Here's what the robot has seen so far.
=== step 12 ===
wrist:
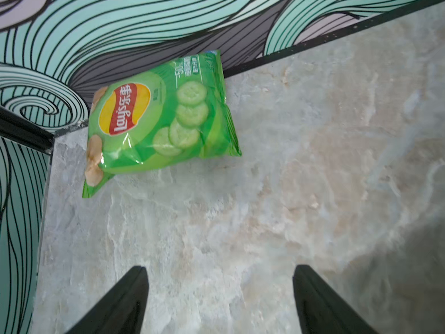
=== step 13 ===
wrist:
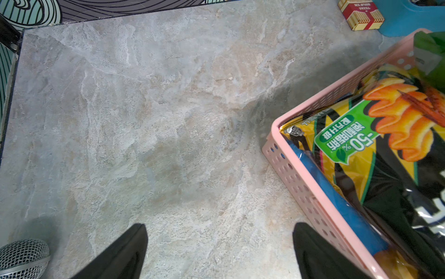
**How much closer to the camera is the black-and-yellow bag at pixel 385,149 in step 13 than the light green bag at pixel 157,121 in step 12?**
69 millimetres

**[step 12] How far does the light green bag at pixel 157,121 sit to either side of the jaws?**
73 millimetres left

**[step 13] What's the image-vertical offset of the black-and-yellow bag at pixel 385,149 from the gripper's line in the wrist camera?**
12 millimetres up

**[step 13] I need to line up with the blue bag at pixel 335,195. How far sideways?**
142 millimetres right

